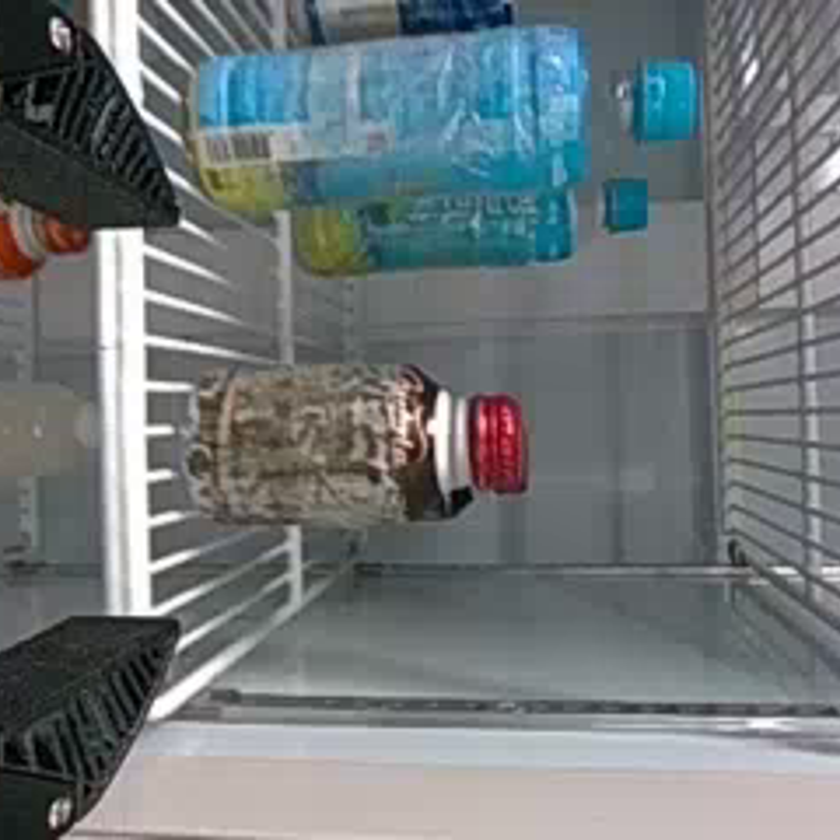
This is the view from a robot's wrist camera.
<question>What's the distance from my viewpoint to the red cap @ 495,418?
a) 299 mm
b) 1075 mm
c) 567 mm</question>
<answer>a)</answer>
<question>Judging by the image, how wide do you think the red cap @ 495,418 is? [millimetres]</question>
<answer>22 mm</answer>
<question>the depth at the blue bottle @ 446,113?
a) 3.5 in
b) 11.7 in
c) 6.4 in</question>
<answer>b)</answer>
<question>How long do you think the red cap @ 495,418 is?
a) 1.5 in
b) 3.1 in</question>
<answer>a)</answer>
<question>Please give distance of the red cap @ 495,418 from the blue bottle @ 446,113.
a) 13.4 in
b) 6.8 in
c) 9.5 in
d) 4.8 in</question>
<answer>d)</answer>
